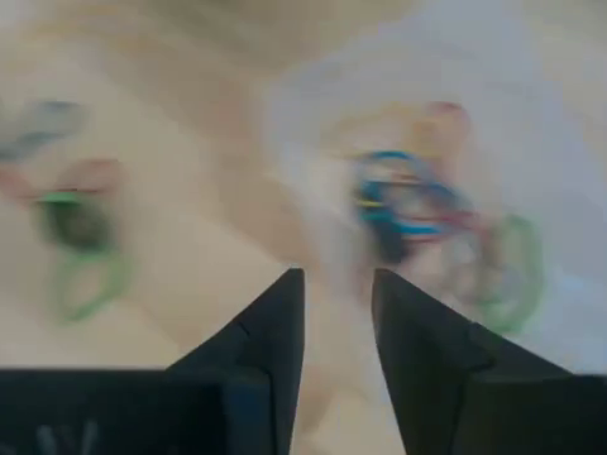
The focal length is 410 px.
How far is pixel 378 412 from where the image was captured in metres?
0.274

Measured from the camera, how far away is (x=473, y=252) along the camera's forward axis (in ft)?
0.893

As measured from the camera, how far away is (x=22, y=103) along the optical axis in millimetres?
332

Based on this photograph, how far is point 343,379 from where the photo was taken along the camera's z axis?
27.9cm

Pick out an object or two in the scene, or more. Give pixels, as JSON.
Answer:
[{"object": "clear bin", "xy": [490, 228]}]

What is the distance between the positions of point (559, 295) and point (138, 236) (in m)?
0.293

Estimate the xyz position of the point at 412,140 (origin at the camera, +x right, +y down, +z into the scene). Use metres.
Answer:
(0.075, -0.060, 0.285)

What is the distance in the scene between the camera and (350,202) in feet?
0.940

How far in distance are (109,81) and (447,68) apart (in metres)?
0.256

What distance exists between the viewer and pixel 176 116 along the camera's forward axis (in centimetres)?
31.2

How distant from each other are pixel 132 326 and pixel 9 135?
18.9 cm

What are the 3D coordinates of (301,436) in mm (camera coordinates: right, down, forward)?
(-1, 142, 280)

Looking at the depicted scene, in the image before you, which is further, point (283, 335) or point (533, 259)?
point (533, 259)

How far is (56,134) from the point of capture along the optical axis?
32.5 centimetres

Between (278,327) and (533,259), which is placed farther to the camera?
(533,259)

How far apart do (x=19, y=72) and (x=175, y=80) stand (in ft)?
0.455

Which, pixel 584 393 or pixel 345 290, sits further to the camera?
pixel 345 290

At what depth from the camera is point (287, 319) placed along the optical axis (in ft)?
0.247
